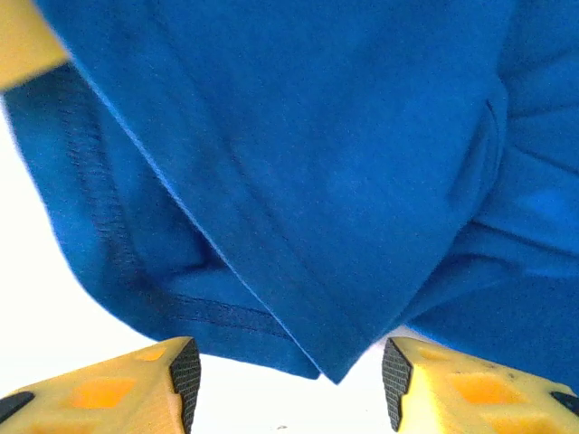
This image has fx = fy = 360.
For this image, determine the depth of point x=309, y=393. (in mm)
About 166 millimeters.
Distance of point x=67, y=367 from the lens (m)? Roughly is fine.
It's about 0.21 meters away.
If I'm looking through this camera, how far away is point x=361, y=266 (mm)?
Maybe 118 millimeters.
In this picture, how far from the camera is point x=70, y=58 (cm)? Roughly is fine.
Its depth is about 7 centimeters.
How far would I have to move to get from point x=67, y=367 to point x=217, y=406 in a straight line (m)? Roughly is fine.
Estimated: 0.10 meters.
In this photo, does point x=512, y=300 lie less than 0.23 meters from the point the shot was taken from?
yes
